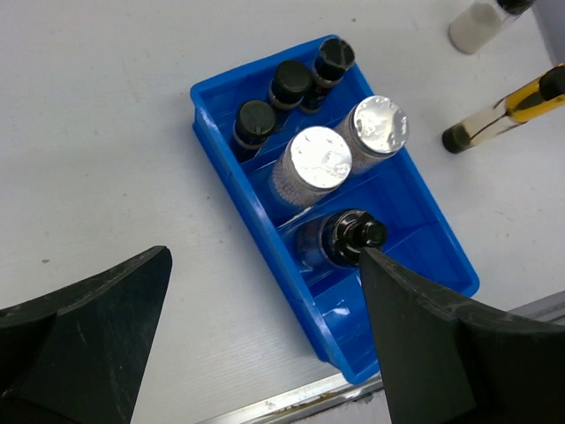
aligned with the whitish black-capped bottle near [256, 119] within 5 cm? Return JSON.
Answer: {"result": false}
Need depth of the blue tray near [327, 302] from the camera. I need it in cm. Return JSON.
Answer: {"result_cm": 43.1}
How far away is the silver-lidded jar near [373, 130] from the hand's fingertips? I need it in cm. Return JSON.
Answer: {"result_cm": 21.2}
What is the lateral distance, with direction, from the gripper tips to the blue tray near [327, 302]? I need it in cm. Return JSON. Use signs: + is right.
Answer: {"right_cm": 6.8}
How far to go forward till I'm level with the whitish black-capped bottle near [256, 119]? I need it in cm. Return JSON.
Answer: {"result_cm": 20.2}
